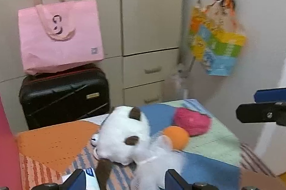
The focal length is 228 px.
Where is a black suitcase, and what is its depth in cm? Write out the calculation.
Position in the image: (64, 97)
Opposite edges: (20, 103), (109, 85)
Size in the image = sqrt((109 - 20)**2 + (103 - 85)**2) = 91 px
True size ~ 34.9 cm
Distance = focal length * true size / size in the image = 228 * 34.9 / 91 = 87.4 cm
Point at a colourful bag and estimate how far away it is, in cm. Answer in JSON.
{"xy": [216, 45], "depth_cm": 75.4}
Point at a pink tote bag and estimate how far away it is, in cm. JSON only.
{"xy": [59, 34], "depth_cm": 78.6}
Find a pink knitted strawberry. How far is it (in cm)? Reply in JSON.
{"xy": [192, 120], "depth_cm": 35.2}
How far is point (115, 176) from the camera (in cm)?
30.4
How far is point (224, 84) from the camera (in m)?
0.925
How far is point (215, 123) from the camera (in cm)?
40.2
